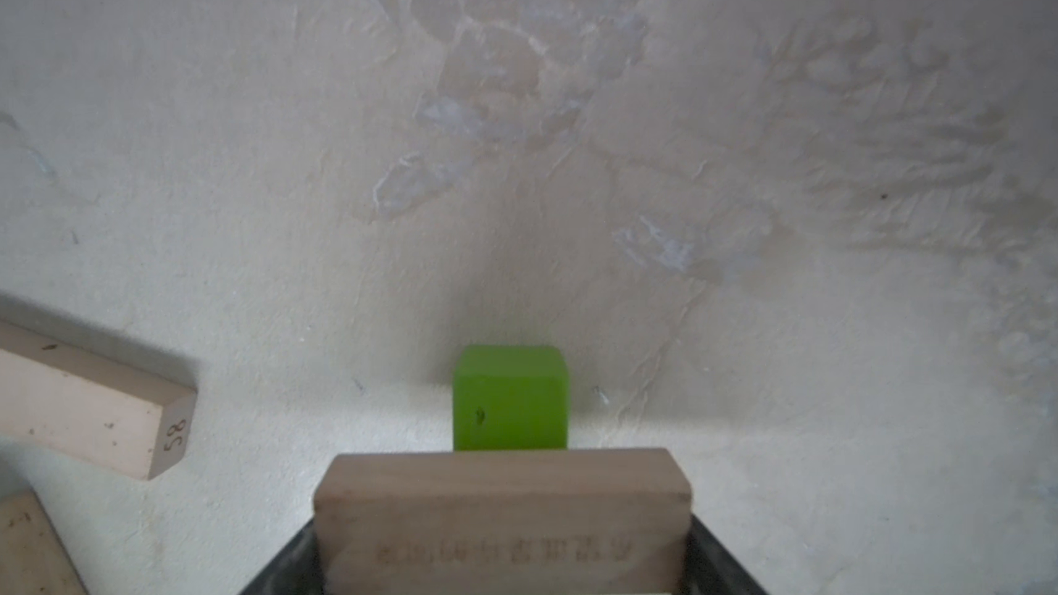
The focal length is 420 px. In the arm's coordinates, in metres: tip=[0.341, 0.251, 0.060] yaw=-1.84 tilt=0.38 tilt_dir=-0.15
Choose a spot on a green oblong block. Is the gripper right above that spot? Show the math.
Green oblong block: pixel (509, 397)
Going straight down, the gripper lands at: (498, 544)
Gap right in the picture ≈ 0.002 m
Gap up in the picture ≈ 0.029 m
Picture right, in the arm's axes = (cos(yaw), sin(yaw)) = (cos(-1.84), sin(-1.84)) = (-0.266, -0.964)
Picture up, in the arm's axes = (-sin(yaw), cos(yaw)) = (0.964, -0.266)
Move = gap right * picture right + gap up * picture up = 0.002 * (-0.266, -0.964) + 0.029 * (0.964, -0.266) = (0.027, -0.010) m
Target = tip + move = (0.341, 0.251) + (0.027, -0.010) = (0.368, 0.241) m
Length of the move = sqrt(0.027^2 + (-0.010)^2) = 0.029 m
Lined up (within 0.02 m)? 0.029 >= 0.02, so no
